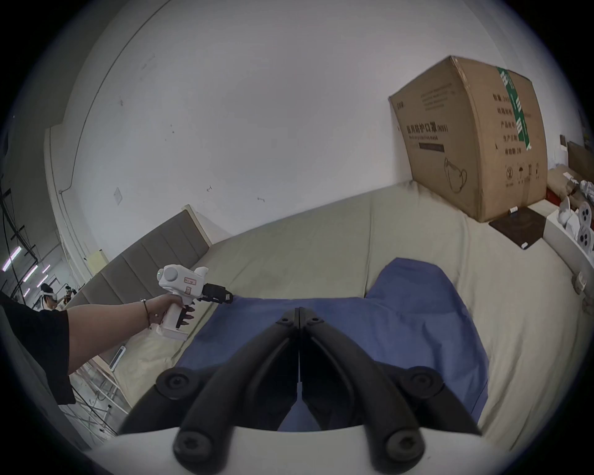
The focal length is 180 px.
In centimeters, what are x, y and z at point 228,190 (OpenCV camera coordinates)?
(-46.1, -31.9, 110.6)

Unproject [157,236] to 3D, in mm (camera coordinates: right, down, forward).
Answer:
(-883, -10, 884)

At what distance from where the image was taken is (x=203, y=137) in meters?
0.940

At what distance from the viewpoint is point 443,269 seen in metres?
0.301

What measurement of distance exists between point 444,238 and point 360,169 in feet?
2.178

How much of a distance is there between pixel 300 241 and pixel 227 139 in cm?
80.4

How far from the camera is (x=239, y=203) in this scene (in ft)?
3.734

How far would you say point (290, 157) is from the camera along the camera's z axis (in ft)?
3.097

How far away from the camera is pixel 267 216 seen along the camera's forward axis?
1.151 metres

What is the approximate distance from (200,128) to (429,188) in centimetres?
139.4

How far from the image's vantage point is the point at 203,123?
2.926ft

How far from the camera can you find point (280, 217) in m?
1.140

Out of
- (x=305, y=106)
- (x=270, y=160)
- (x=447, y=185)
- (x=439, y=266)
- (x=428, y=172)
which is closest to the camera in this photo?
(x=439, y=266)

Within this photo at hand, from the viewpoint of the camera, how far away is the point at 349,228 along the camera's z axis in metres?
0.646

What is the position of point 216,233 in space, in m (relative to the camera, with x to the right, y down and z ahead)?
(-0.636, -0.030, 1.297)

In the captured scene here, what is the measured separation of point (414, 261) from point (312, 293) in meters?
0.267

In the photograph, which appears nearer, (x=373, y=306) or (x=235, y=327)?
(x=373, y=306)

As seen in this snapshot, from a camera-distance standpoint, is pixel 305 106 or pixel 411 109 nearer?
pixel 411 109

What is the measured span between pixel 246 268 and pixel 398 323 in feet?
1.918

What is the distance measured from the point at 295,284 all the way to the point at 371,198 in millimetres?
606

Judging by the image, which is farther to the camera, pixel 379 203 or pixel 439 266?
pixel 379 203

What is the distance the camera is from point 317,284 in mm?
452

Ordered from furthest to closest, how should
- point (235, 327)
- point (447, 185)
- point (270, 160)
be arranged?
1. point (270, 160)
2. point (447, 185)
3. point (235, 327)
